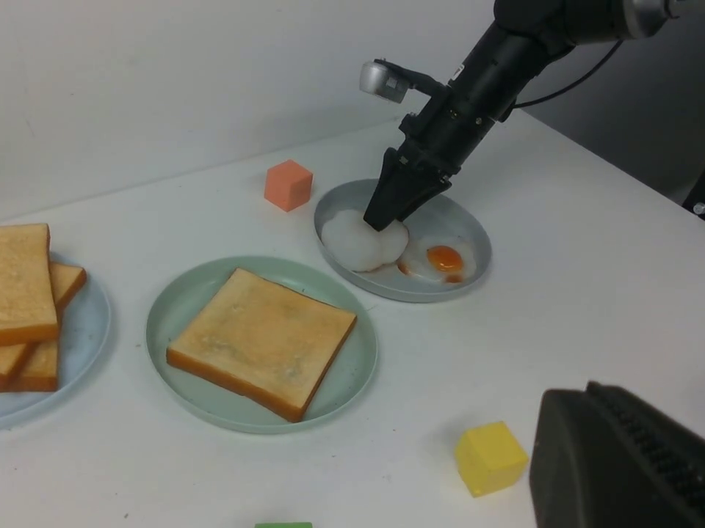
Between the point at (468, 284) and the yellow cube near (489, 457), the one more in the foreground is the yellow cube near (489, 457).
The real-world distance between the point at (81, 318) and the yellow cube near (489, 457) is approximately 33.8 centimetres.
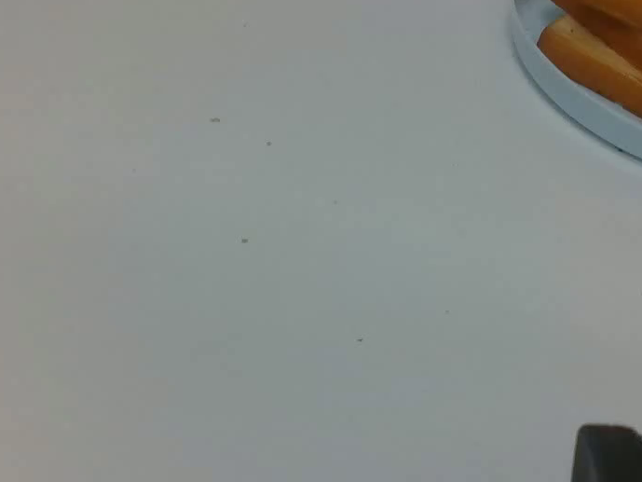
Between the point at (277, 471) and the point at (574, 398), the one more in the foreground is the point at (277, 471).
The real-world distance between the point at (599, 453) and the point at (277, 471) is approximately 15.0 centimetres.
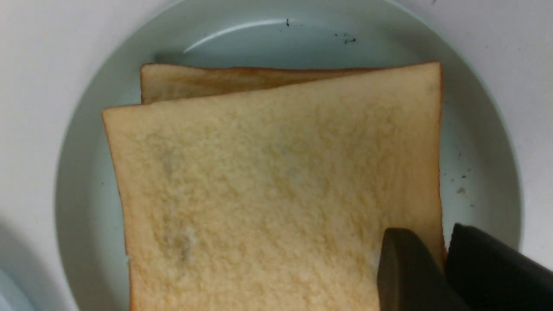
Between the top toast slice near (277, 194) and the point at (519, 67), the one more in the foreground is the top toast slice near (277, 194).
The real-world distance between the point at (428, 157) and the top toast slice near (277, 194) is approximately 5.1 centimetres.
